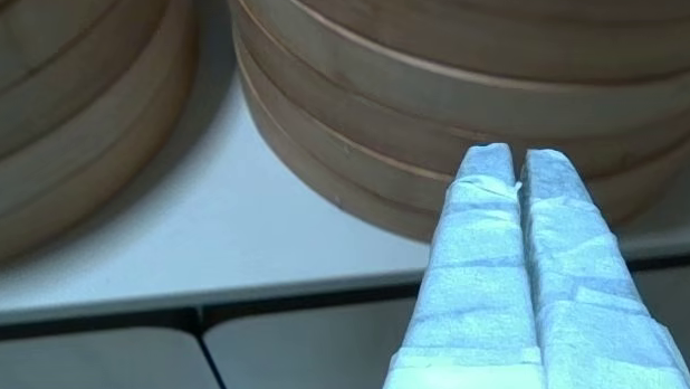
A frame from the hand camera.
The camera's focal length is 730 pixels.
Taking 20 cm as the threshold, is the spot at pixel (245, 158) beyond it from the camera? Yes
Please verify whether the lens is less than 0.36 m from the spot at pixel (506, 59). Yes
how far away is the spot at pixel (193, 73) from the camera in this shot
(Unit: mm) 423 mm
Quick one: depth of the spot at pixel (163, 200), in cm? 39.0 cm
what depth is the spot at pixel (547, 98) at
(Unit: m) 0.257 m
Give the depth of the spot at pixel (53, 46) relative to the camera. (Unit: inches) 11.8 in
